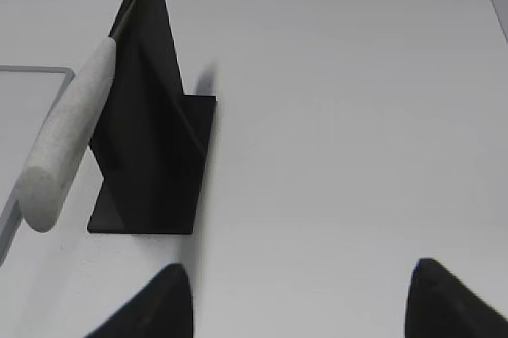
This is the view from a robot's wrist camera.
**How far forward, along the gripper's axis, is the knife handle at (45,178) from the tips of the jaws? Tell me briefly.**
About 11.6 cm.

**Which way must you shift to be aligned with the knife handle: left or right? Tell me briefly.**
Looks like left.

